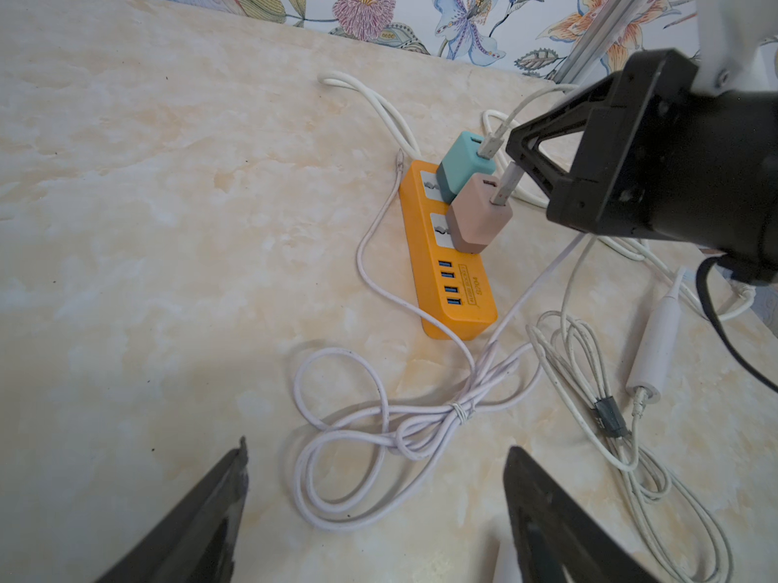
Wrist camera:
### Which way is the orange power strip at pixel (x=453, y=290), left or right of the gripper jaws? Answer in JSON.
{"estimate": "right"}

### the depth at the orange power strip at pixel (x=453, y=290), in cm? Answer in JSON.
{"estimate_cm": 24.5}

